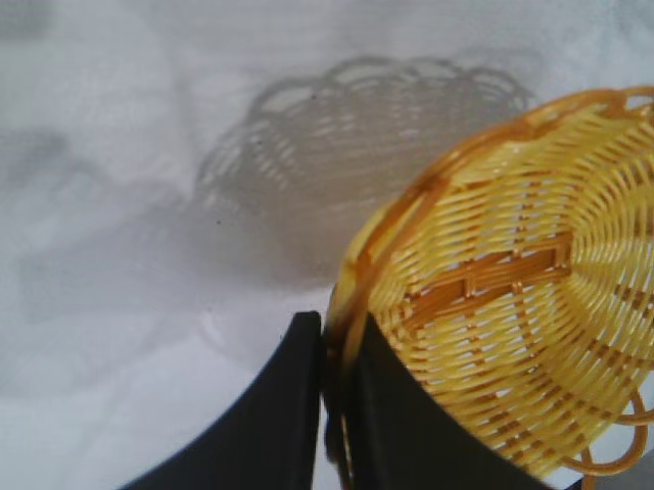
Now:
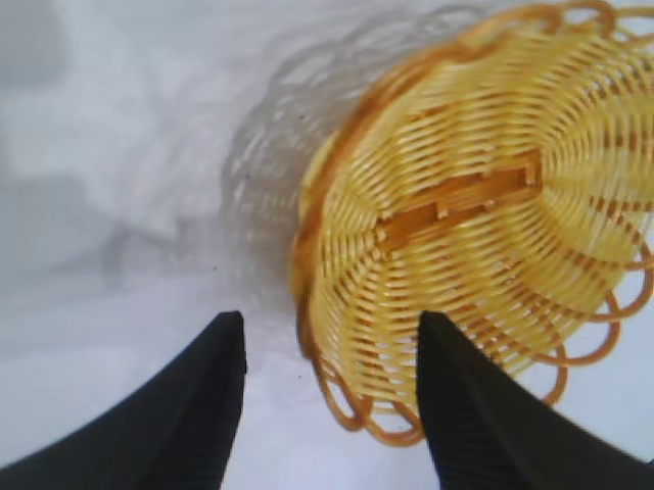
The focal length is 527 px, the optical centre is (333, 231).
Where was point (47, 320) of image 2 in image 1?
[47, 266]
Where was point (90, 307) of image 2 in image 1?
[90, 261]
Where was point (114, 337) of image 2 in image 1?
[108, 293]
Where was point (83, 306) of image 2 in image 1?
[83, 259]
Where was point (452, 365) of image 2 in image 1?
on the gripper
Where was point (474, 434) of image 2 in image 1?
on the gripper
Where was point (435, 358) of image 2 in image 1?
on the gripper
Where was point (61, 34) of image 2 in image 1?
out of view
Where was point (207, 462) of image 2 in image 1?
on the gripper
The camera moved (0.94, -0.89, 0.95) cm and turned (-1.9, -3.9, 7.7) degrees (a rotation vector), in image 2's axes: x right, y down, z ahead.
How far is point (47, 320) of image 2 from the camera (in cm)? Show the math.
Match in image 1: (47, 266)
Lens distortion: small
With the camera's turn undone = (47, 266) rotated by (1.9, 3.9, -7.7) degrees = (98, 282)
Parallax in x = 98 − 47 = 51 px
Pixels from centre = 98 − 333 = -235 px
Depth = (focal length × move right − pixels from centre × move ahead) / parallax = (527 × 0.94 − (-235) × 0.95) / 51 = (495.38 − (-223.25)) / 51 = 718.63 / 51 = 14.1 cm
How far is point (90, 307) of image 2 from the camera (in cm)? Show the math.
Match in image 1: (90, 261)
Lens distortion: small
With the camera's turn undone = (90, 261) rotated by (1.9, 3.9, -7.7) degrees = (137, 272)
Parallax in x = 137 − 90 = 47 px
Pixels from centre = 137 − 333 = -196 px
Depth = (focal length × move right − pixels from centre × move ahead) / parallax = (527 × 0.94 − (-196) × 0.95) / 47 = (495.38 − (-186.2)) / 47 = 681.58 / 47 = 14.5 cm
